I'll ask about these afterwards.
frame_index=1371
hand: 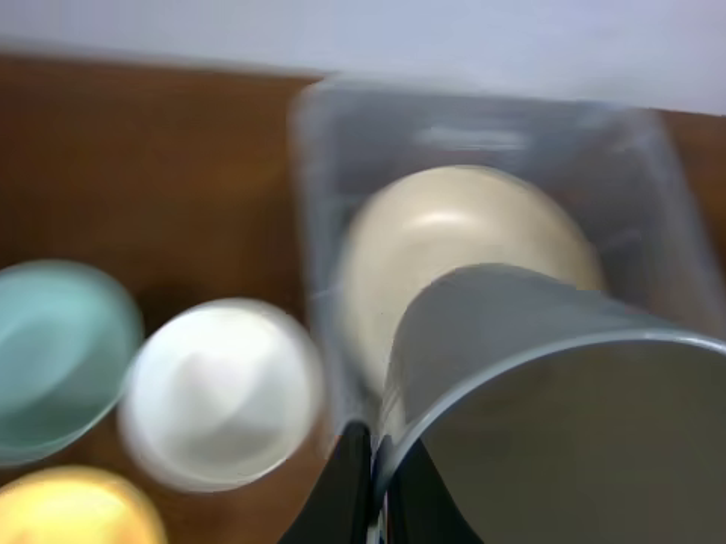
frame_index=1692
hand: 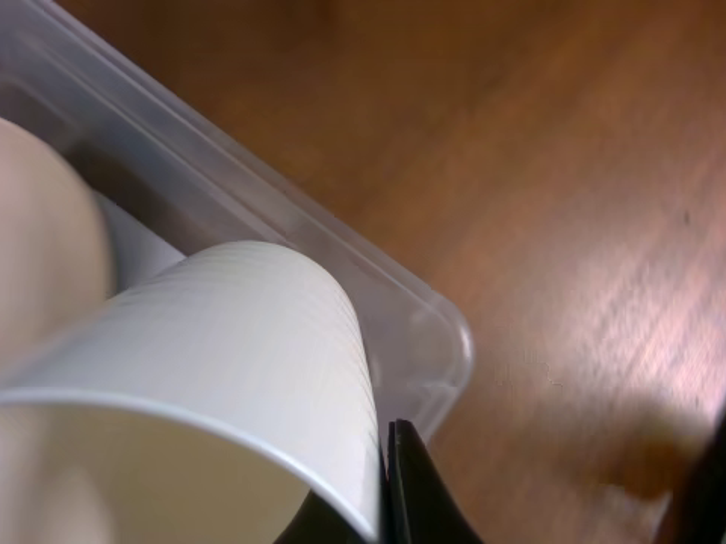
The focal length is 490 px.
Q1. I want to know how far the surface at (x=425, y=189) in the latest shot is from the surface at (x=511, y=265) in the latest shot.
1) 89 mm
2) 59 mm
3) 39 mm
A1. 1

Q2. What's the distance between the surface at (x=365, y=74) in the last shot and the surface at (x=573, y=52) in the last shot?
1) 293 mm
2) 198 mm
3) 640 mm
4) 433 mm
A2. 2

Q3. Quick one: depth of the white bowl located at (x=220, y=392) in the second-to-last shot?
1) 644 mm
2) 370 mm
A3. 2

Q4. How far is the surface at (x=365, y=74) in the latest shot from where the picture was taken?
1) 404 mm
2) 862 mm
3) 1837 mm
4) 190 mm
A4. 1

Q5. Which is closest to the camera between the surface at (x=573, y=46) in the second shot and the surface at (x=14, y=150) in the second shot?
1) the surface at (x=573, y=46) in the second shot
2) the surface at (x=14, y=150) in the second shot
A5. 2

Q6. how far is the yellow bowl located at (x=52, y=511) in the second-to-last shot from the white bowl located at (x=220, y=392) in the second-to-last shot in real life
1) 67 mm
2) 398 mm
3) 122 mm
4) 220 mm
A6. 3

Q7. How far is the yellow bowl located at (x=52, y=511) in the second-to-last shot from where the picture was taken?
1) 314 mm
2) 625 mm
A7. 1

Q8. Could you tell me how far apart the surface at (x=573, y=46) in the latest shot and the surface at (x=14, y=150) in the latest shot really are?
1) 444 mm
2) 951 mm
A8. 1

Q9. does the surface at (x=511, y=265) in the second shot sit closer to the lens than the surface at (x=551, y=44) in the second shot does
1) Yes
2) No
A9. 1

